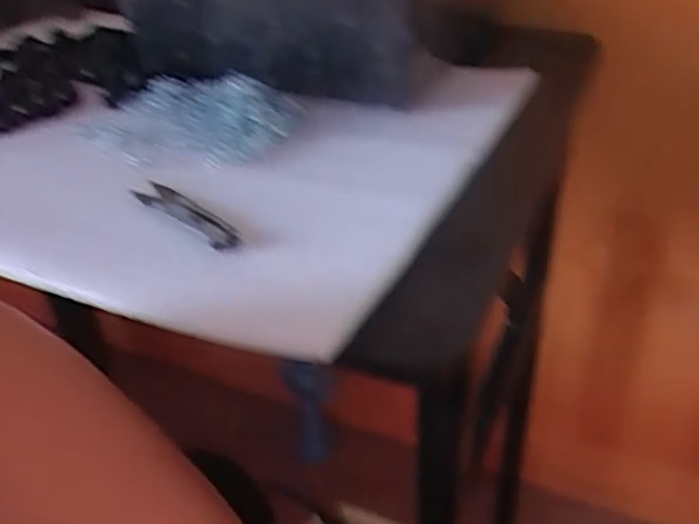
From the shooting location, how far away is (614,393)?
3.307 feet

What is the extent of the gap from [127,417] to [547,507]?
90.6 cm

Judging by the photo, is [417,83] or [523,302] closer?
[417,83]

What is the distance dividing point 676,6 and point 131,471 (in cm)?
82.9

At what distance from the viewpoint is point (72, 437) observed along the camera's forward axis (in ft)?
1.07

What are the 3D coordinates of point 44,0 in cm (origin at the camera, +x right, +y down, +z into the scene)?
(-31.5, -27.2, 76.3)

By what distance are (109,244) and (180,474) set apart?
0.16 metres

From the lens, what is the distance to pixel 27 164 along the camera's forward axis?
50.4 cm

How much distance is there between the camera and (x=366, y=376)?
0.36 meters

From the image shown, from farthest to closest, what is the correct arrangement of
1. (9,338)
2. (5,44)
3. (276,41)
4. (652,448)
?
(652,448) > (5,44) > (276,41) > (9,338)

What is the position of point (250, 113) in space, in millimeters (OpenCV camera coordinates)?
(-70, -105, 511)

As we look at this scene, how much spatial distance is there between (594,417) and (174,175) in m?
0.78

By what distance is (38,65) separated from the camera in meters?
0.62

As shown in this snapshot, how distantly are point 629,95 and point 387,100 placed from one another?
696mm

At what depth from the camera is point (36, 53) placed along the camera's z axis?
637 millimetres

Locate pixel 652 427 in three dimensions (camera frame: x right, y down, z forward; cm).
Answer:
(43.3, 23.7, 99.5)

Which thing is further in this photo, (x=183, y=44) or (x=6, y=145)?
(x=183, y=44)

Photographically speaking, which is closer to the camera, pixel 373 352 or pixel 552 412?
pixel 373 352

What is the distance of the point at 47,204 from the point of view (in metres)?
0.48

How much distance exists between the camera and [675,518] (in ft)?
3.27

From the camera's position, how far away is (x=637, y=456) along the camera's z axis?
3.322 feet

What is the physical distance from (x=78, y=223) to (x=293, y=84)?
7.92 inches

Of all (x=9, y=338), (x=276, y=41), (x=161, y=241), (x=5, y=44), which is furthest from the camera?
(x=5, y=44)
